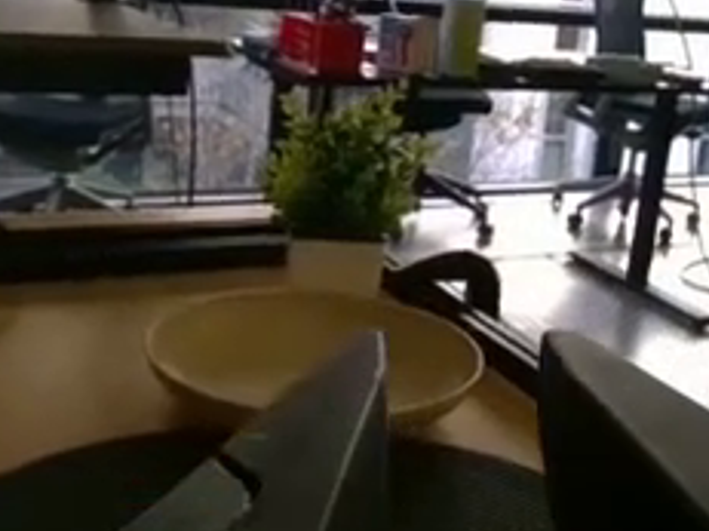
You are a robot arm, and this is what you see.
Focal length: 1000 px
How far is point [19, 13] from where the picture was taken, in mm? Depth: 1207 millimeters.
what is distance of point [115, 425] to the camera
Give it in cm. Roughly 55.4 centimeters.
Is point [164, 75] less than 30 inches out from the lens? No.
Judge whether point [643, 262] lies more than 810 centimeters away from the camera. No.
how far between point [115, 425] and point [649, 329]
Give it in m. Somewhere around 2.796 meters.
